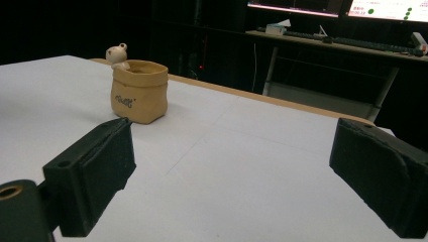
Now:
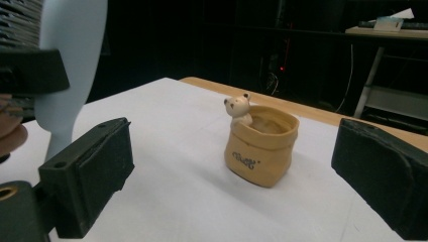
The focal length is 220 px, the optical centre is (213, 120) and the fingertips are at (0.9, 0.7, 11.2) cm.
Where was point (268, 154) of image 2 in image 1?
[141, 92]
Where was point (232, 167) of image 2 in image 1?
[117, 112]
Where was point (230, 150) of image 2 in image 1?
[114, 95]
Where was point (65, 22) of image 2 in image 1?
out of view
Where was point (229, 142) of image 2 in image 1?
[112, 89]
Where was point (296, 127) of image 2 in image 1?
[164, 70]
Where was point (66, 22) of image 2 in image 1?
out of view
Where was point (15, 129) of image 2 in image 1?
out of view
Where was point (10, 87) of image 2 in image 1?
out of view
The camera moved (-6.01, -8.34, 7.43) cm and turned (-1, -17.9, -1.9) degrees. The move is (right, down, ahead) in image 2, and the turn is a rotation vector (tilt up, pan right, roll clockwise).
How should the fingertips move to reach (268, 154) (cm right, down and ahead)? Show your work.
In image 1: (141, 92)
Lens distortion: small
With the camera's turn undone = (141, 92) rotated by (1, 17.9, 1.9) degrees = (213, 88)
Parallax in y = 88 - 154 = -66 px
Pixels from centre = 88 - 120 = -32 px
Depth = (focal length · move down - pixels from centre · move ahead) / parallax = (220 · (-8.34) - (-32) · 7.43) / (-66) = (-1834.8 - (-237.76)) / (-66) = -1597.04 / (-66) = 24.2 cm
Right of the camera = (x - centre x) · depth / focal length = (268 - 213) · 24.2 / 220 = 6.0 cm
Down from the camera = (y - centre y) · depth / focal length = (154 - 120) · 24.2 / 220 = 3.7 cm
From the fingertips = (right, down, depth) - fingertips = (6.0, 3.7, 24.2) - (0.9, 0.7, 11.2) = (5.1, 3.0, 13.0) cm
Would closing now pinch that exact spot? no
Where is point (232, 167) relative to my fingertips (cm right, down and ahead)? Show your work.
In image 1: (117, 112)
Lens distortion: small
With the camera's turn undone = (117, 112) rotated by (1, 17.9, 1.9) degrees = (191, 107)
Parallax in y = 107 - 167 = -60 px
Pixels from centre = 107 - 120 = -13 px
Depth = (focal length · move down - pixels from centre · move ahead) / parallax = (220 · (-8.34) - (-13) · 7.43) / (-60) = (-1834.8 - (-96.59)) / (-60) = -1738.21 / (-60) = 29.0 cm
Right of the camera = (x - centre x) · depth / focal length = (232 - 213) · 29.0 / 220 = 2.5 cm
Down from the camera = (y - centre y) · depth / focal length = (167 - 120) · 29.0 / 220 = 6.2 cm
From the fingertips = (right, down, depth) - fingertips = (2.5, 6.2, 29.0) - (0.9, 0.7, 11.2) = (1.6, 5.5, 17.8) cm
Would closing now pinch that exact spot? no
